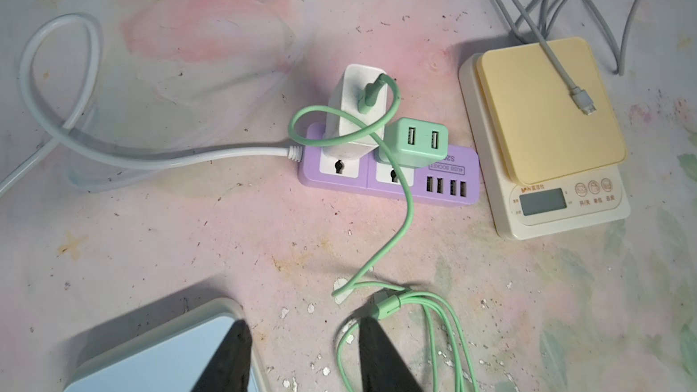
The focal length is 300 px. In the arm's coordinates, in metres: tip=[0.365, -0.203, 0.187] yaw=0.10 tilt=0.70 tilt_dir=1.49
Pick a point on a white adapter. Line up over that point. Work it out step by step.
White adapter: at (359, 75)
Going straight down, the gripper lands at: (275, 260)
Gap right in the picture ~ 0.052 m
Gap up in the picture ~ 0.123 m
Picture right, in the arm's axes = (cos(yaw), sin(yaw)) = (cos(0.10), sin(0.10)) = (0.995, 0.100)
Picture up, in the arm's axes = (-sin(yaw), cos(yaw)) = (-0.100, 0.995)
Move = gap right * picture right + gap up * picture up = 0.052 * (0.995, 0.100) + 0.123 * (-0.100, 0.995) = (0.039, 0.128) m
Goal = tip + move = (0.365, -0.203) + (0.039, 0.128) = (0.404, -0.075) m
Distance to move = sqrt(0.039**2 + 0.128**2) = 0.134 m
Already lined up (within 0.02 m)? 0.134 >= 0.02, so no
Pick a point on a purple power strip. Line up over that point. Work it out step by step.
Purple power strip: at (452, 177)
Going straight down, the gripper lands at: (275, 260)
Gap right in the picture ~ 0.152 m
Gap up in the picture ~ 0.065 m
Picture right, in the arm's axes = (cos(yaw), sin(yaw)) = (cos(0.10), sin(0.10)) = (0.995, 0.100)
Picture up, in the arm's axes = (-sin(yaw), cos(yaw)) = (-0.100, 0.995)
Move = gap right * picture right + gap up * picture up = 0.152 * (0.995, 0.100) + 0.065 * (-0.100, 0.995) = (0.145, 0.080) m
Goal = tip + move = (0.365, -0.203) + (0.145, 0.080) = (0.510, -0.123) m
Distance to move = sqrt(0.145**2 + 0.080**2) = 0.166 m
Already lined up (within 0.02 m)? 0.166 >= 0.02, so no
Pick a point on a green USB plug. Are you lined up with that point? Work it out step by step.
Green USB plug: at (416, 140)
Going straight down, the gripper lands at: (275, 260)
Gap right in the picture ~ 0.097 m
Gap up in the picture ~ 0.084 m
Picture right, in the arm's axes = (cos(yaw), sin(yaw)) = (cos(0.10), sin(0.10)) = (0.995, 0.100)
Picture up, in the arm's axes = (-sin(yaw), cos(yaw)) = (-0.100, 0.995)
Move = gap right * picture right + gap up * picture up = 0.097 * (0.995, 0.100) + 0.084 * (-0.100, 0.995) = (0.088, 0.093) m
Goal = tip + move = (0.365, -0.203) + (0.088, 0.093) = (0.453, -0.110) m
Distance to move = sqrt(0.088**2 + 0.093**2) = 0.128 m
Lined up (within 0.02 m)? 0.128 >= 0.02, so no
